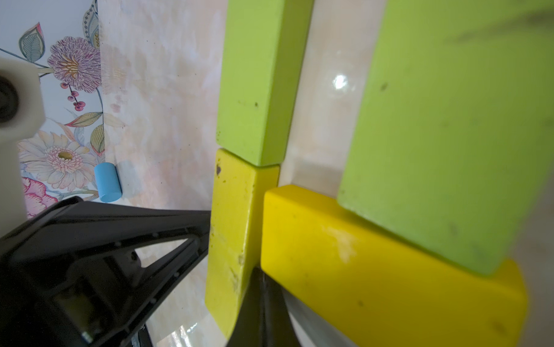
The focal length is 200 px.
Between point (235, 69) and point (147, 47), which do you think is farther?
point (147, 47)

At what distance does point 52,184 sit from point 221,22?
56.1cm

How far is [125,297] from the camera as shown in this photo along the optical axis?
0.326 ft

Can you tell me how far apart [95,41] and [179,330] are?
1.561 feet

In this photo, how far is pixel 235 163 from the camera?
0.081 meters

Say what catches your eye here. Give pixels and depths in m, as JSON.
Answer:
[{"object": "blue cylinder", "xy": [107, 183], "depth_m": 0.316}]

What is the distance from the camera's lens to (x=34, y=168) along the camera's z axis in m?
0.384

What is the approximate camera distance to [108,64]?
29.7 centimetres

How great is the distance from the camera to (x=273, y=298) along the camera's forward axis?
7.5 cm

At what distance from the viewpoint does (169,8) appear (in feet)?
0.457

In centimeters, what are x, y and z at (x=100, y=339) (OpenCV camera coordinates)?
(-7.5, 6.5, 8.5)

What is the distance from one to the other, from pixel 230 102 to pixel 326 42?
0.040m

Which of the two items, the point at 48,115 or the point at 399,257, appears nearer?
the point at 399,257

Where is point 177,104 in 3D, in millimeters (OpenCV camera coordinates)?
(-74, -48, 146)

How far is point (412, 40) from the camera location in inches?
1.59

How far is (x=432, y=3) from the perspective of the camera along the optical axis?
0.124 ft

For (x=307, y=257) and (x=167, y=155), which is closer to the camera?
(x=307, y=257)

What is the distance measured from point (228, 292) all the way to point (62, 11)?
0.509 m
